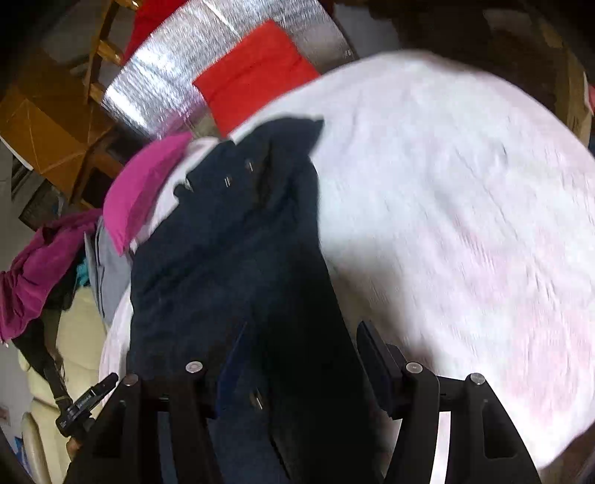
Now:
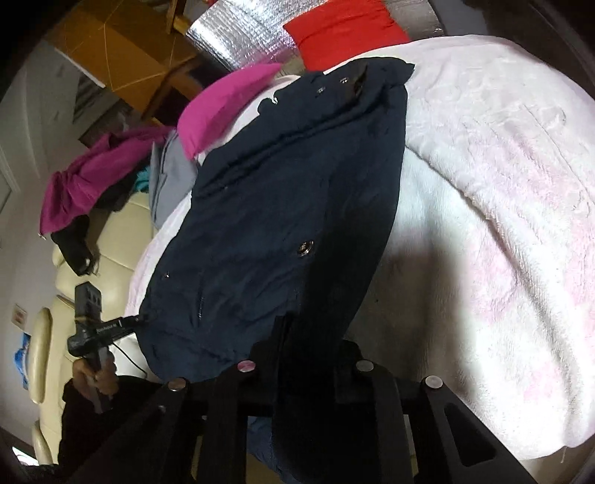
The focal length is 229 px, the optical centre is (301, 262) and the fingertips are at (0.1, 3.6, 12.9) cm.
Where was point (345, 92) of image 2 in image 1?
[251, 192]
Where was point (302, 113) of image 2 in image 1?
[213, 220]
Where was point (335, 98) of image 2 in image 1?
[242, 199]
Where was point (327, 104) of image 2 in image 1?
[235, 208]
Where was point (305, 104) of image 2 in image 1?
[214, 205]
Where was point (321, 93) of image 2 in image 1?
[228, 188]
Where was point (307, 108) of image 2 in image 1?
[217, 212]
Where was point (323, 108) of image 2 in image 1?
[232, 214]
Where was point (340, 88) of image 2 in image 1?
[246, 182]
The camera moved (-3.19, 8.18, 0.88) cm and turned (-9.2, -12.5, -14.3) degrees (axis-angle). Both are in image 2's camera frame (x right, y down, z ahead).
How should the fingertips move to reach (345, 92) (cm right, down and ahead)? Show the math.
Match in image 1: (251, 192)
Lens distortion: too large to triangulate
Estimated depth ≈ 20.0 cm
Right of the camera ≈ 4.9 cm
Down from the camera ≈ -18.9 cm
Offset = (right, down, depth) - fingertips = (4.9, -18.9, 20.0) - (0.1, 3.6, 12.9) = (4.8, -22.5, 7.1) cm
Would the fingertips close on that exact spot? no
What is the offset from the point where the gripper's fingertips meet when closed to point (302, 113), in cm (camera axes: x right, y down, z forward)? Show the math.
Match in image 1: (213, 220)
Lens distortion: too large to triangulate
Estimated depth ≈ 23.2 cm
Right of the camera ≈ 0.2 cm
Down from the camera ≈ -17.8 cm
Offset = (right, down, depth) - fingertips = (0.2, -17.8, 23.2) - (0.1, 3.6, 12.9) = (0.1, -21.4, 10.3) cm
Would the fingertips close on that exact spot? no
